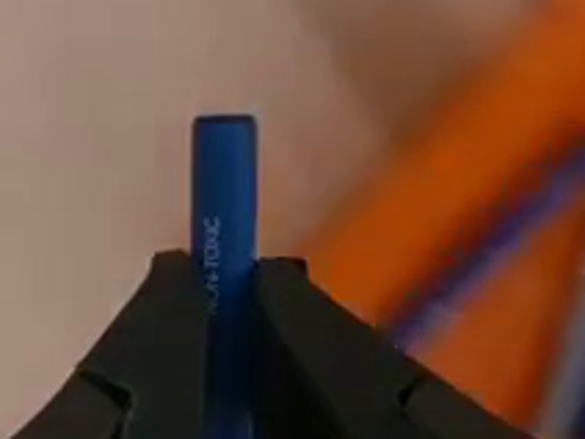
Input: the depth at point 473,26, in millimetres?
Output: 215 millimetres
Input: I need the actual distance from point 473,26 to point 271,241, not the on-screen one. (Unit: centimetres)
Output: 6.9 centimetres
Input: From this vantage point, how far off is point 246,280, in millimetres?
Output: 103 millimetres
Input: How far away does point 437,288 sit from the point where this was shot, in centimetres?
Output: 22.0 centimetres
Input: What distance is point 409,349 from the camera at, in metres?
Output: 0.219 metres
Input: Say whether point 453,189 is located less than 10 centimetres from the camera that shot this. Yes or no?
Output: no
